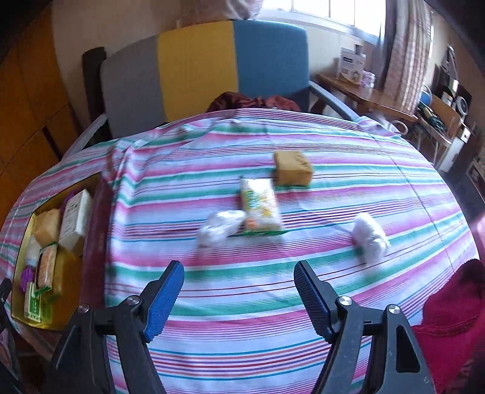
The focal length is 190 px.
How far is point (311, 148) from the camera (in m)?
0.364
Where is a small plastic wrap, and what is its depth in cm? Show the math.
Location: (221, 225)
Edges: (197, 242), (241, 210)
Apparent size = √((241 − 197)² + (242 − 210)²) = 54 px
Actual size ≈ 6.6 cm
Depth = focal length × actual size ÷ apparent size = 190 × 6.6 ÷ 54 = 23.2 cm
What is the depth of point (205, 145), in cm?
36.7
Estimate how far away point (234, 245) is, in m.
0.236
